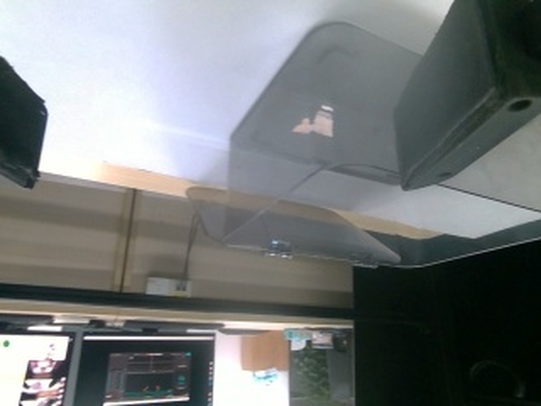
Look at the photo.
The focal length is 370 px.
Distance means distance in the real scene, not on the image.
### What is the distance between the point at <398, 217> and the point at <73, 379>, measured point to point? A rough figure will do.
1557mm.

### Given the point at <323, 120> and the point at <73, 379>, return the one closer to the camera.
The point at <323, 120>.

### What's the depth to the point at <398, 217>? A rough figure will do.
433mm.

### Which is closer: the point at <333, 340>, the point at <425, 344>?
The point at <425, 344>.

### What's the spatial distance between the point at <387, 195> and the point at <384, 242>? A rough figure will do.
65mm.

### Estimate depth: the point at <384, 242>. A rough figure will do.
413mm.

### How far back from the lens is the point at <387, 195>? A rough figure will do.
447mm.

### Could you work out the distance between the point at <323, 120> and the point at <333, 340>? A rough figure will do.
2155mm.

